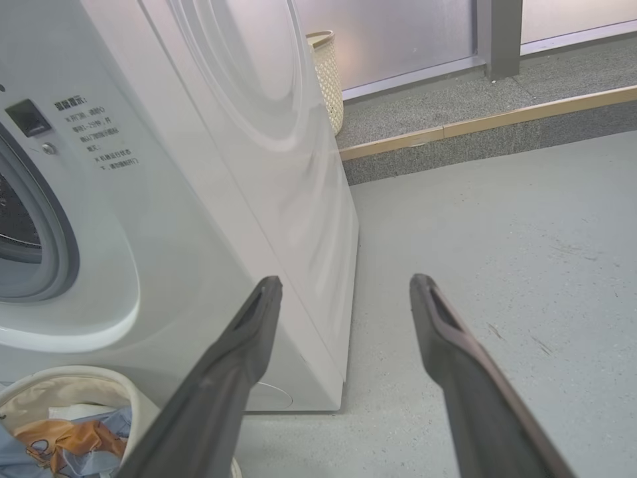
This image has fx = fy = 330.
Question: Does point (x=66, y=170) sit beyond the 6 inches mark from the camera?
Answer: Yes

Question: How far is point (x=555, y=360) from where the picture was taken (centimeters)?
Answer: 41.2

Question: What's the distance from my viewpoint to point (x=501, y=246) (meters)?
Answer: 0.577

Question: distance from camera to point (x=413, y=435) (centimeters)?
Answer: 41.1

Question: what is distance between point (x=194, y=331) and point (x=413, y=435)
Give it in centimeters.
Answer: 30.4

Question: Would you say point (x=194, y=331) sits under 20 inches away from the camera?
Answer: Yes

